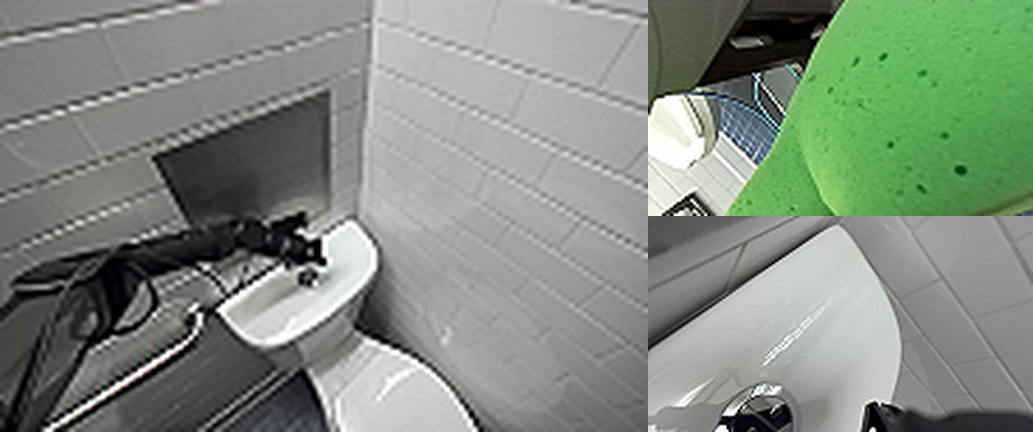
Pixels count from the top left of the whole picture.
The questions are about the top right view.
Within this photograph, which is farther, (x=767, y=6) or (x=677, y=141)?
(x=677, y=141)

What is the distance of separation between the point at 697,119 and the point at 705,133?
0.144ft

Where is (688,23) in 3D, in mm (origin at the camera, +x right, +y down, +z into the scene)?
(-83, -46, 128)

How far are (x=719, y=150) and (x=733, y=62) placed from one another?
1006mm

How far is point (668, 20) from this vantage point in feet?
0.388

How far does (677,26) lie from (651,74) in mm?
42

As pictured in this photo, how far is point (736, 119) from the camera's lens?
42.41 inches

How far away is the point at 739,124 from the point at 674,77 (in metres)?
1.023

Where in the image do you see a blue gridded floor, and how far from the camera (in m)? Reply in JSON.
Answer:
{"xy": [747, 124], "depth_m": 1.059}

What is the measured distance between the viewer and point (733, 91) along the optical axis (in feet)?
3.254

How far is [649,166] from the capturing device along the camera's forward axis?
35.32 inches

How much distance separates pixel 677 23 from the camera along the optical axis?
0.122 metres

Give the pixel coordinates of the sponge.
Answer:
(927, 111)

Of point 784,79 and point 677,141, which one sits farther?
point 677,141

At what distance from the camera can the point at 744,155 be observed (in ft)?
3.524

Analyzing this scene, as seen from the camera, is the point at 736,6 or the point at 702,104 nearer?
the point at 736,6

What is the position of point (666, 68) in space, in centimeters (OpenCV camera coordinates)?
(-9.2, -2.1, 12.2)

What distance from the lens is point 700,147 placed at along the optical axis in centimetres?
63.8

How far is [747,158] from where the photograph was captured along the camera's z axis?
3.542ft
